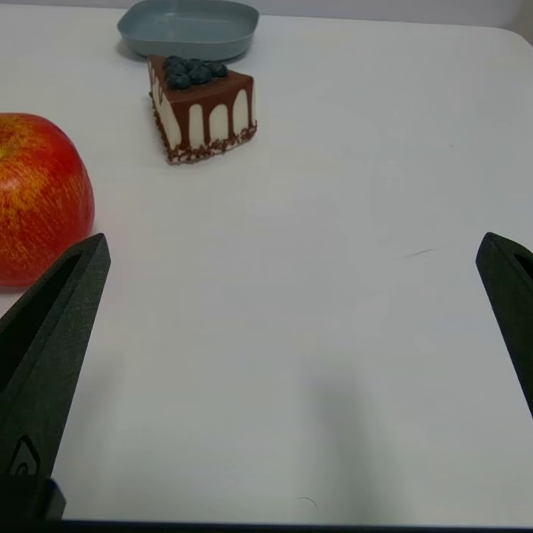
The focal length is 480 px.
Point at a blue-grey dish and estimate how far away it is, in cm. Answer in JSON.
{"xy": [189, 28], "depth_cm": 50.9}
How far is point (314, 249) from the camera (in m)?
0.27
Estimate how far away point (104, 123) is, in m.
0.36
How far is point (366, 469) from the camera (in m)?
0.18
